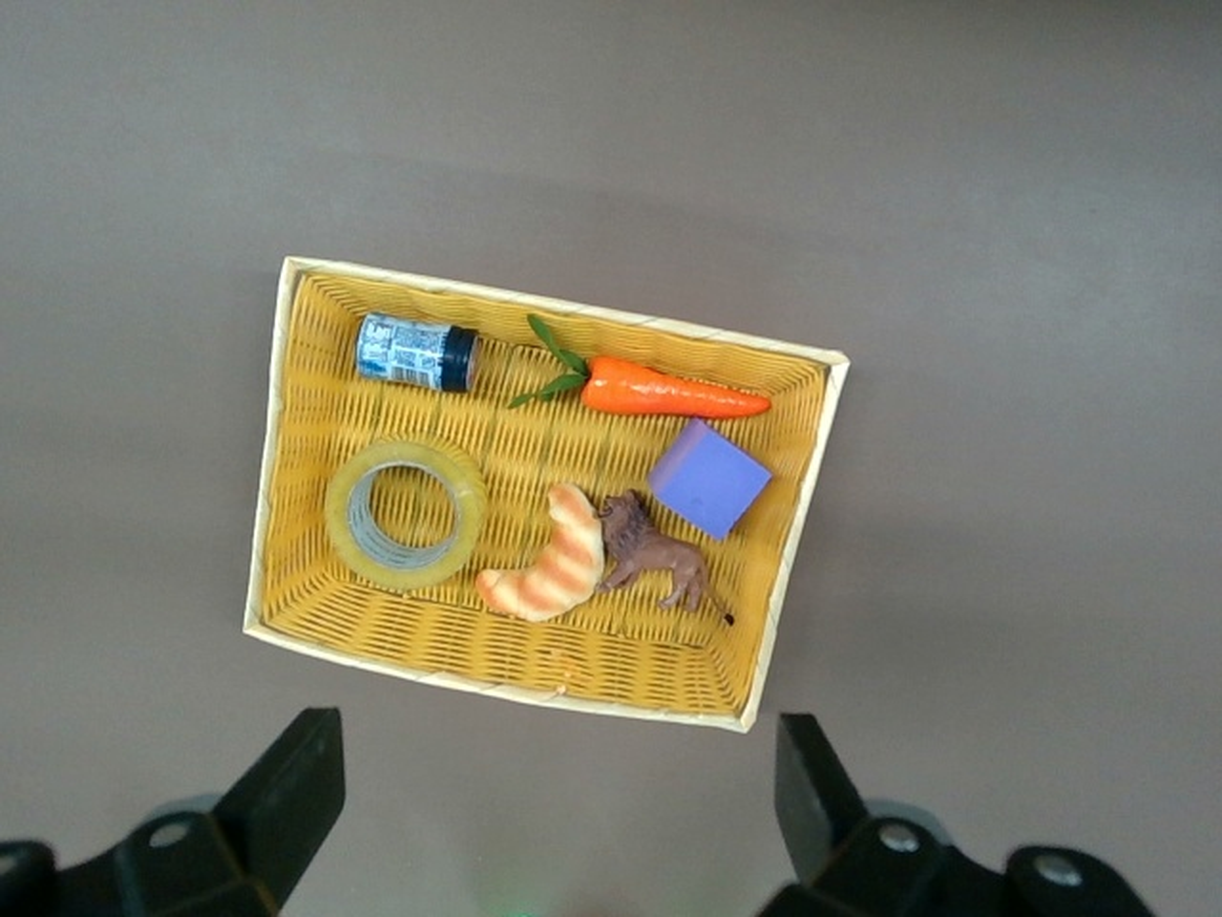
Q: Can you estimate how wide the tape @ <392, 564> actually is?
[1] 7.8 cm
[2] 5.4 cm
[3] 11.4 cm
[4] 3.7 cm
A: 3
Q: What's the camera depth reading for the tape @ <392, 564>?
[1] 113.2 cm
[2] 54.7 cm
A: 2
